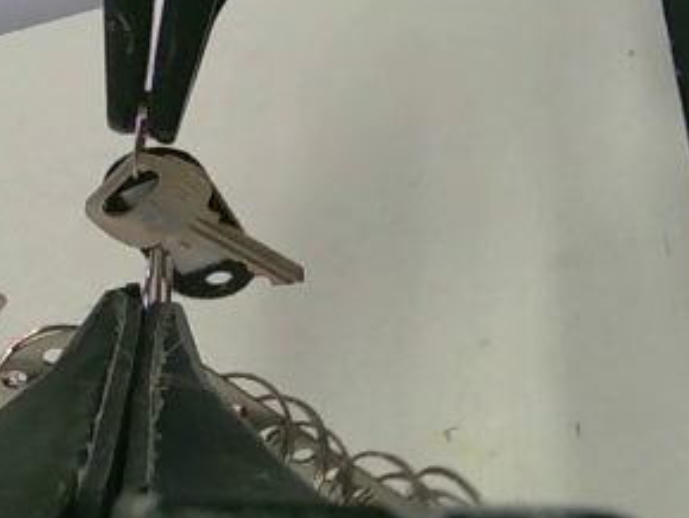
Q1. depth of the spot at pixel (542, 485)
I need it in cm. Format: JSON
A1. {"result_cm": 38.1}

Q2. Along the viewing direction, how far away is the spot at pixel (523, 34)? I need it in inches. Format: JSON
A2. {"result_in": 22.1}

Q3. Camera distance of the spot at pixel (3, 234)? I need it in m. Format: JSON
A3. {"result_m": 0.596}

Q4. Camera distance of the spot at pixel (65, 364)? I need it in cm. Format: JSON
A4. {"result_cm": 10.8}

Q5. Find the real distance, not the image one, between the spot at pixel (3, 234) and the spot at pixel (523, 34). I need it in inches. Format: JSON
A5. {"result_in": 13.8}

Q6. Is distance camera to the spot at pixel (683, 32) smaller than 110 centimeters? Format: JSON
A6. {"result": true}

